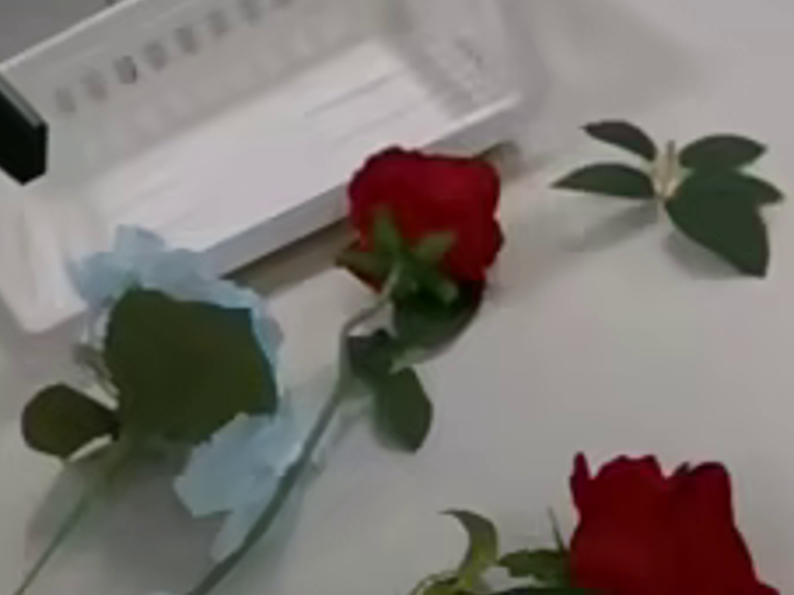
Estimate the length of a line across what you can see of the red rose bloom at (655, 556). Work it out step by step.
Real size ≈ 5.7 cm
Opposite edges: (582, 587), (733, 523)
Apparent size = sqrt((733 - 582)^2 + (587 - 523)^2) = 164 px
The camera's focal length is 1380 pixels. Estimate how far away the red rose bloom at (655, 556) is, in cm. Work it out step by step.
Depth = focal length * real size / apparent size = 1380 * 5.7 / 164 = 48.0 cm
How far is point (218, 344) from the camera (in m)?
0.592
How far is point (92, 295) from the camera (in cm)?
64.0
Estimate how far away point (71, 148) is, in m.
1.020
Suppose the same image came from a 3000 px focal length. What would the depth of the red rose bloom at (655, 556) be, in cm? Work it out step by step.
Depth = focal length * real size / apparent size = 3000 * 5.7 / 164 = 104.3 cm
